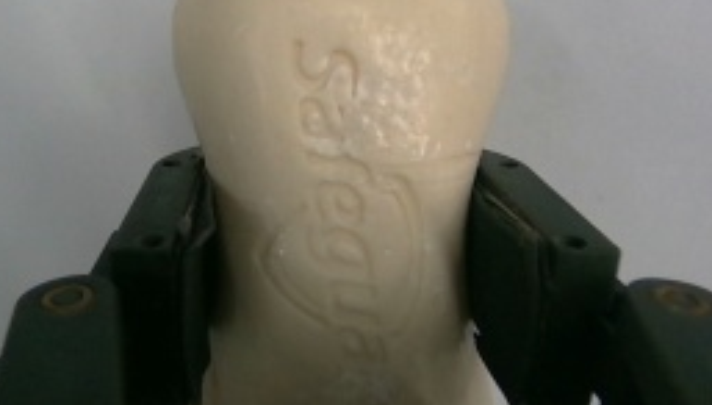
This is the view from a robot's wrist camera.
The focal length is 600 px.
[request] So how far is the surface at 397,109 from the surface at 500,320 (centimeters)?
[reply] About 3.2 centimeters, straight-line.
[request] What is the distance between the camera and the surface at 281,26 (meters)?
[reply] Around 0.076 meters.
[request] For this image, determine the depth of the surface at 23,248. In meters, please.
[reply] Roughly 0.140 meters.
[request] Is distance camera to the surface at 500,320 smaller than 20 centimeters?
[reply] Yes
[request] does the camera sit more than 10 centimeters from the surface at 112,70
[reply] Yes
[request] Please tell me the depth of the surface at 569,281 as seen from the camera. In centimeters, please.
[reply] I'd say 7.5 centimeters.
